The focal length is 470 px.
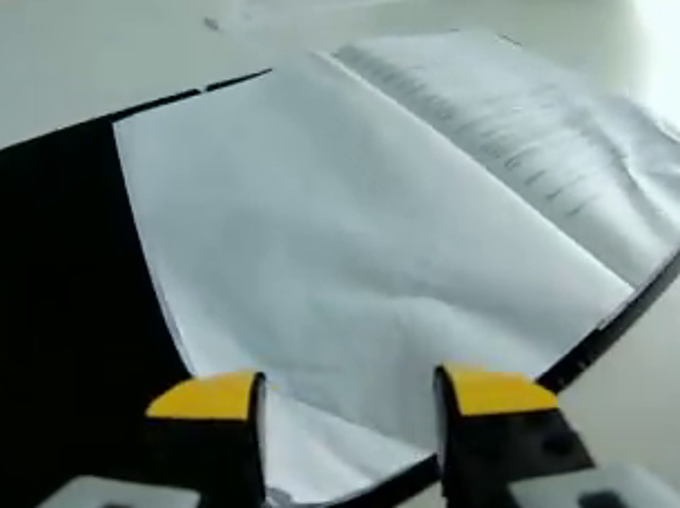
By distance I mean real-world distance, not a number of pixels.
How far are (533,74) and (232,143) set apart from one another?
9.97 inches

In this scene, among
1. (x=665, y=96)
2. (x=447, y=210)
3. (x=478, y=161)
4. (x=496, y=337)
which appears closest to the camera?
(x=496, y=337)

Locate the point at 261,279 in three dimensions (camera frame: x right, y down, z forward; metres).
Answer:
(-0.035, 0.012, 0.212)

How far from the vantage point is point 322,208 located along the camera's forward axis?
0.795 feet

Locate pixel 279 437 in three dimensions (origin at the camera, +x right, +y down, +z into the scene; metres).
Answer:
(-0.022, 0.068, 0.162)

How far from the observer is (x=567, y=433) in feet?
0.265

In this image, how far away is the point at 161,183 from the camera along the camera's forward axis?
0.261 meters

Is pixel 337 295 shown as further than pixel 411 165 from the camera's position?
No

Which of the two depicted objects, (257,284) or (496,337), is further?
(257,284)

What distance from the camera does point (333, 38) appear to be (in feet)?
1.367

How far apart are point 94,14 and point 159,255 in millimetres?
493

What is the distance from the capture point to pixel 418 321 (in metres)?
0.194

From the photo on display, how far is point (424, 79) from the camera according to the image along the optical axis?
1.063 ft

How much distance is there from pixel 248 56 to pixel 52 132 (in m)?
0.187

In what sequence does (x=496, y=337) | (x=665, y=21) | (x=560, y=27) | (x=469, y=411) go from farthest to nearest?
(x=665, y=21), (x=560, y=27), (x=496, y=337), (x=469, y=411)

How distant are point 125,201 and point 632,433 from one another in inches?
10.97

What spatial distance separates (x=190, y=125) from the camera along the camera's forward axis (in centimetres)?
30.3

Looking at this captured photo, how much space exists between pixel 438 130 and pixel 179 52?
27.6 cm

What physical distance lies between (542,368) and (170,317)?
0.158 metres

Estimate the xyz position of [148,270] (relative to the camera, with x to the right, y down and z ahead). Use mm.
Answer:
(-93, 11, 217)

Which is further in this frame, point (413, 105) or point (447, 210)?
point (413, 105)

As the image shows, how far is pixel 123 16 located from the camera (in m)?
0.498

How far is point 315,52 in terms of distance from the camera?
39.4cm
